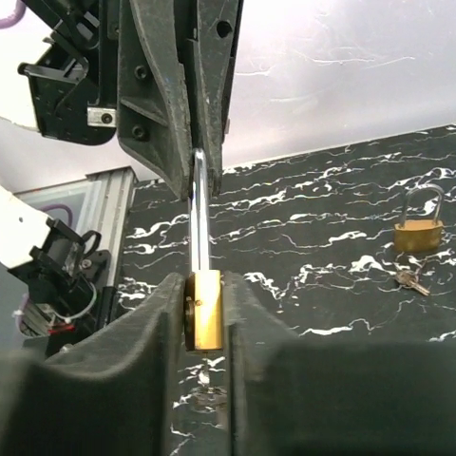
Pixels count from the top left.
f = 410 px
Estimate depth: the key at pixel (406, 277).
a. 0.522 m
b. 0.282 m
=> a. 0.522 m
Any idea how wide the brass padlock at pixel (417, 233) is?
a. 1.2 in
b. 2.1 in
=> b. 2.1 in
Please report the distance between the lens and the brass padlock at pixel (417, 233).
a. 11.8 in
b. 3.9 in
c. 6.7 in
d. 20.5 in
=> d. 20.5 in
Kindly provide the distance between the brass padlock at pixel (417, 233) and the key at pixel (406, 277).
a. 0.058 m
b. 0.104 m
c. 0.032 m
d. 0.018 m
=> a. 0.058 m
